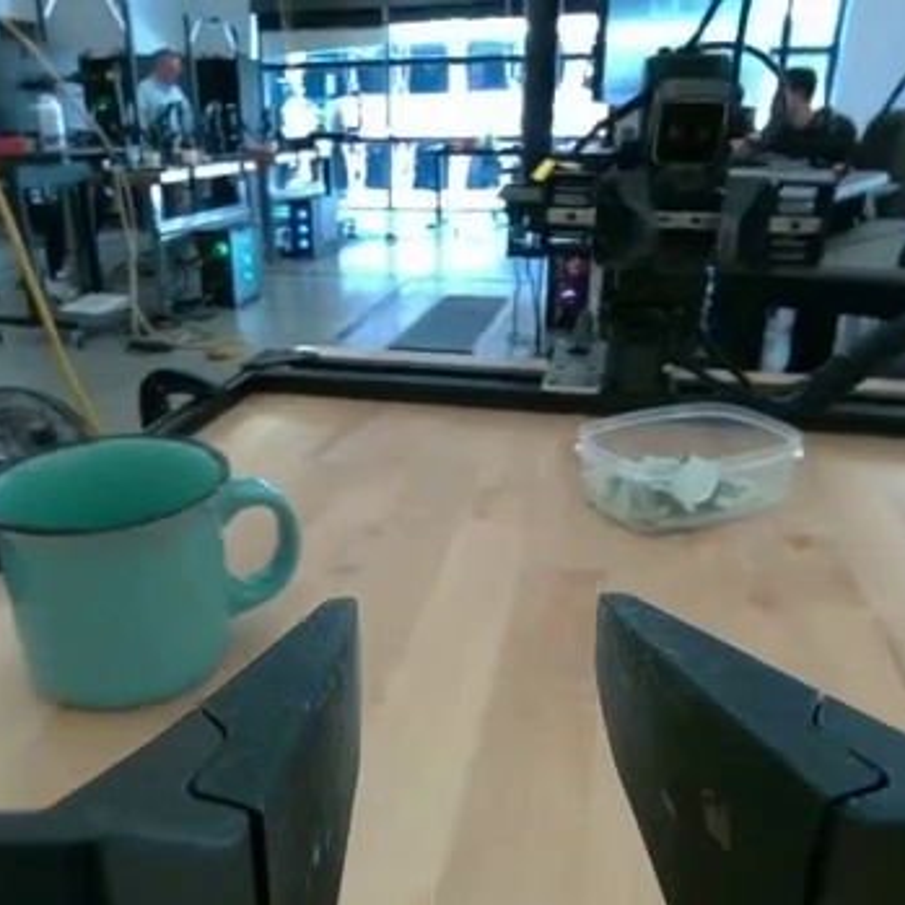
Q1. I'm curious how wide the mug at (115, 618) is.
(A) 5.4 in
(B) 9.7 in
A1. (A) 5.4 in

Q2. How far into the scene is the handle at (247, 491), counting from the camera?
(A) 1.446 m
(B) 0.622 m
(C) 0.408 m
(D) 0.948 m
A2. (C) 0.408 m

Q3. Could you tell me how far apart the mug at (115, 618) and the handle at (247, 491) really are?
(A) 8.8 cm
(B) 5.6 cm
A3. (A) 8.8 cm

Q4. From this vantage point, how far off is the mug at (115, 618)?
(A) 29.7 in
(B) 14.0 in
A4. (B) 14.0 in

